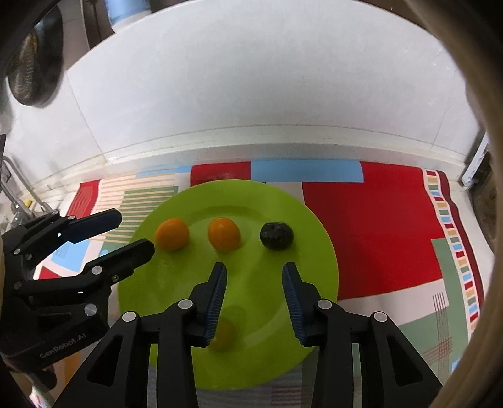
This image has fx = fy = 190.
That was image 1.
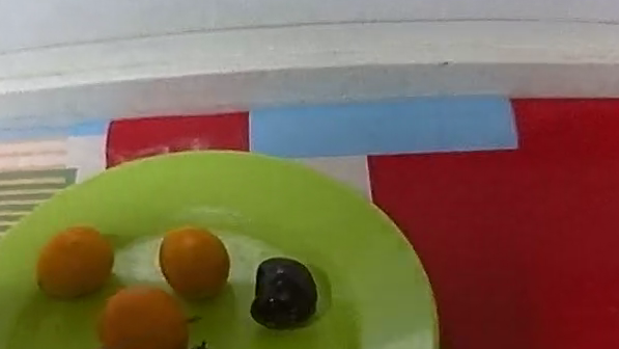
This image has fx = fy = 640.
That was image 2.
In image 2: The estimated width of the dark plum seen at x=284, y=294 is 2.7 cm.
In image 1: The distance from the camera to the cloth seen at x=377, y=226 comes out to 19.3 cm.
